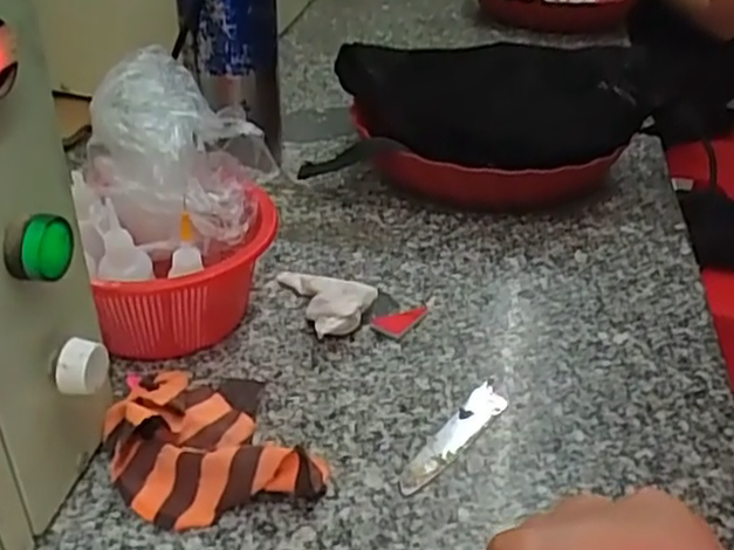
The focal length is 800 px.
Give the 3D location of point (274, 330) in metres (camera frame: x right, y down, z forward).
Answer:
(-0.061, 0.037, 0.525)

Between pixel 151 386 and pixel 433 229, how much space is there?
0.895 ft

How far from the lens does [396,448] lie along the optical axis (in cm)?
43.9

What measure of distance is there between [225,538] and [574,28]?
918 millimetres

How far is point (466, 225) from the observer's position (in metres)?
0.65

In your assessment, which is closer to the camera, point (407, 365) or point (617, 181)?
point (407, 365)

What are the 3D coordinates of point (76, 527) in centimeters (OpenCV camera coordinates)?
(-14.1, 12.3, 39.1)

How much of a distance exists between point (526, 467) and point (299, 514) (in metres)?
0.12

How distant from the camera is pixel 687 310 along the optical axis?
0.56 meters

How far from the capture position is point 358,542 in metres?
0.39

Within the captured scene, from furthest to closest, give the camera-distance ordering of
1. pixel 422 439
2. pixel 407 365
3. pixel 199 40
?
pixel 199 40
pixel 407 365
pixel 422 439

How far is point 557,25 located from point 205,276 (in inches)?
31.94

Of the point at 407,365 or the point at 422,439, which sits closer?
the point at 422,439

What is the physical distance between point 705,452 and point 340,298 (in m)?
0.24

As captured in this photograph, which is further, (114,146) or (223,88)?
(223,88)

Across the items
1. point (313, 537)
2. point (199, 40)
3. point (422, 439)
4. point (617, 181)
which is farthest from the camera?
point (617, 181)

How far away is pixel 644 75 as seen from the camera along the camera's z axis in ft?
2.23

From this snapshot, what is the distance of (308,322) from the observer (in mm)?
524

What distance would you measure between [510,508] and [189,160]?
0.894ft

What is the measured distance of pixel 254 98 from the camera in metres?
0.70

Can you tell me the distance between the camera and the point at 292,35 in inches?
42.25

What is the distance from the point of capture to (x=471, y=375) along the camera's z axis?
49.3cm

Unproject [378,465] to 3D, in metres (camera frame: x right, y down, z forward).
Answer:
(0.006, 0.103, 0.429)
